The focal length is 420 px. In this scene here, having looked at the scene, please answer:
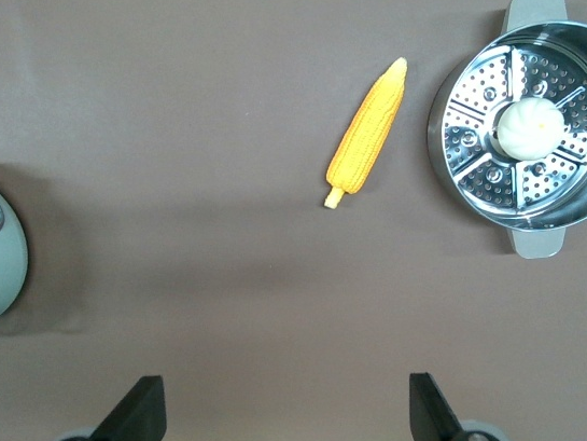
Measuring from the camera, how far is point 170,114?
1.904 feet

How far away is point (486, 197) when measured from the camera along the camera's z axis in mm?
563

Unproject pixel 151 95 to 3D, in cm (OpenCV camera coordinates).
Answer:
(-19.2, -16.9, 57.8)

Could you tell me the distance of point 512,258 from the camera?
1.890ft

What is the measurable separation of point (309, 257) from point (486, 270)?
0.836 feet

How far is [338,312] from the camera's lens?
61.3 centimetres

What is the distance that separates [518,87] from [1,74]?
697 millimetres

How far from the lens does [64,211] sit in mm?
620

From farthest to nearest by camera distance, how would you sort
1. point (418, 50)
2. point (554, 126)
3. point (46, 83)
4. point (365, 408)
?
1. point (365, 408)
2. point (46, 83)
3. point (418, 50)
4. point (554, 126)

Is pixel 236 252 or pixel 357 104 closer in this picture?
pixel 357 104

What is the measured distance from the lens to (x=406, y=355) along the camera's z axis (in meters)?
0.62

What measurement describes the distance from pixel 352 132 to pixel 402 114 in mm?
81

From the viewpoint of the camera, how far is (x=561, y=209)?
20.83 inches

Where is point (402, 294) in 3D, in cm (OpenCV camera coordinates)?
(15.9, 10.9, 60.0)

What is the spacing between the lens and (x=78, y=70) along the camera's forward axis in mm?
580

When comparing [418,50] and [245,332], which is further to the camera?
[245,332]

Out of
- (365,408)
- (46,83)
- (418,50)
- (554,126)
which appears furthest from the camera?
(365,408)

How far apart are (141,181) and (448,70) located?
44.6cm

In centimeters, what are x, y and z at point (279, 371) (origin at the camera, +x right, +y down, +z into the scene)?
(-2.1, 23.3, 63.9)

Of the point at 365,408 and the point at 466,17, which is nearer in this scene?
the point at 466,17

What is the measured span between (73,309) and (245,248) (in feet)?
0.94

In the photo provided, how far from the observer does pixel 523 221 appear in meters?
0.53

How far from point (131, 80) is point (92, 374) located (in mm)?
454
